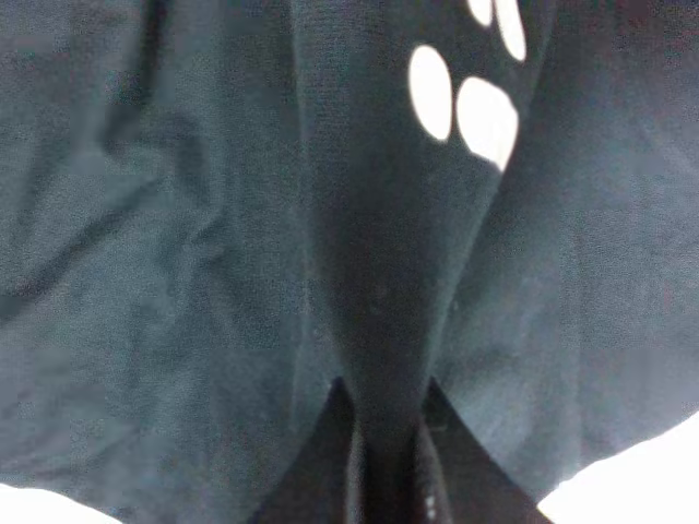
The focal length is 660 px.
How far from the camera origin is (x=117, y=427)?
300mm

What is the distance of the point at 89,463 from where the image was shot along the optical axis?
1.002 feet

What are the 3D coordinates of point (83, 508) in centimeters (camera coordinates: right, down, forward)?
(-12.3, 11.6, 31.2)

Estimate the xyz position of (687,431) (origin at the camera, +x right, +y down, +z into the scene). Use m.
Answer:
(0.140, 0.072, 0.277)

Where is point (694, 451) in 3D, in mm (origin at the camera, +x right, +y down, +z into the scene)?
(144, 81, 280)

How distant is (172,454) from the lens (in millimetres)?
300

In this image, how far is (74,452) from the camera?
304mm

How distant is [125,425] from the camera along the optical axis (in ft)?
0.983

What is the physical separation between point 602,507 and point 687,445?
4.4 centimetres

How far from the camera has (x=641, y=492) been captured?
0.286 meters

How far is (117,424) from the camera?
300 mm

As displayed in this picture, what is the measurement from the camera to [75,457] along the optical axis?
0.999ft

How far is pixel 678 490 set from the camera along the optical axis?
285mm
